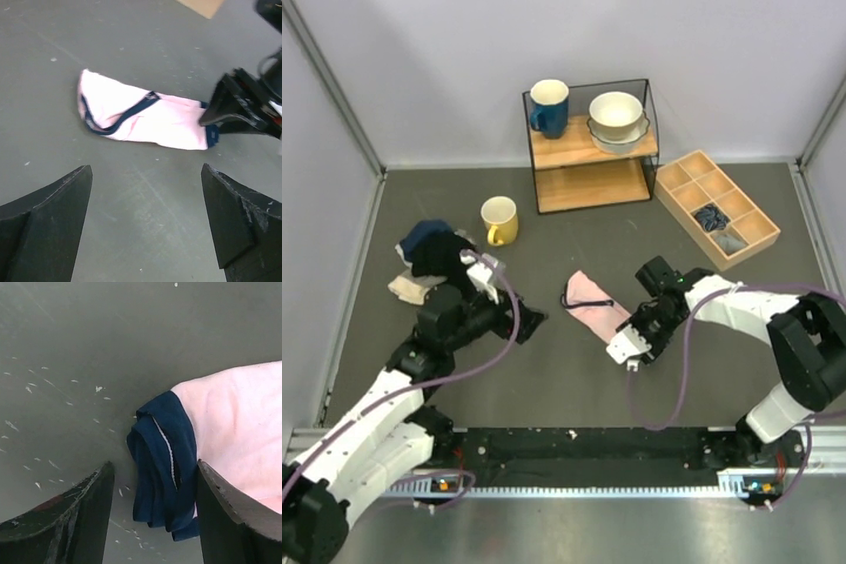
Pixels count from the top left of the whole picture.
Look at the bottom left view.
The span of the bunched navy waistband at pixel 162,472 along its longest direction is 7 centimeters.
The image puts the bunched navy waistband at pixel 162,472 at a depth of 13 centimeters.
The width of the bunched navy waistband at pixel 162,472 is 3 centimeters.
